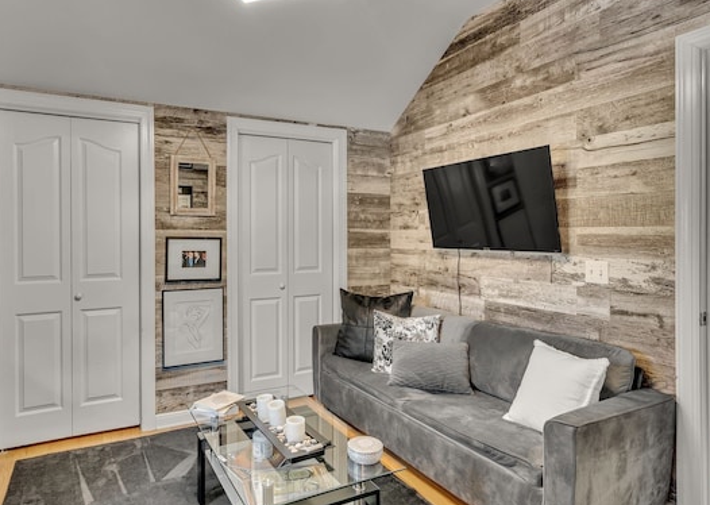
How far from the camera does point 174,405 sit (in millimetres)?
3519

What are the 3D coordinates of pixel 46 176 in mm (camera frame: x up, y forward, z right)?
(486, 3086, -1963)

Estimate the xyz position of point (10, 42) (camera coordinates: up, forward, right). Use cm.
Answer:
(116, 265, -190)

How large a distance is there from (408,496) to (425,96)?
2.72 m

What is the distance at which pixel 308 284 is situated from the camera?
4013 millimetres

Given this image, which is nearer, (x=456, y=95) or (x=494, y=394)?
(x=494, y=394)

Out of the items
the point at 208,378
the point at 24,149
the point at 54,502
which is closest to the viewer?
the point at 54,502

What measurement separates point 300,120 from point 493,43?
153cm

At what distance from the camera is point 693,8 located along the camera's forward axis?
2.14 m

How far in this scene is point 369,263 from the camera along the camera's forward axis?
4.23 metres

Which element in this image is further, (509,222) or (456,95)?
(456,95)

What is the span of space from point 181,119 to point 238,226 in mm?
850

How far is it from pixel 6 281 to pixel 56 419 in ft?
3.08

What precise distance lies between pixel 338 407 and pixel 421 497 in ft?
3.01

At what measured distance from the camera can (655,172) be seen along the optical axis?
2303mm

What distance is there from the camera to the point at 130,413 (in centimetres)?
340

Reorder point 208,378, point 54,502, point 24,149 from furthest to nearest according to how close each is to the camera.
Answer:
1. point 208,378
2. point 24,149
3. point 54,502

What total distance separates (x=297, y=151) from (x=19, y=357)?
2.35 meters

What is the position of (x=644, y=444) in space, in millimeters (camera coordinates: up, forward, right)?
(-784, 2100, 1181)

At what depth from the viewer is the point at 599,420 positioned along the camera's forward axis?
6.34 feet

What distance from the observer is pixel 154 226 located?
338 cm

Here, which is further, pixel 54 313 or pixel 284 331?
pixel 284 331

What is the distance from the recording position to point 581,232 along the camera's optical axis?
105 inches
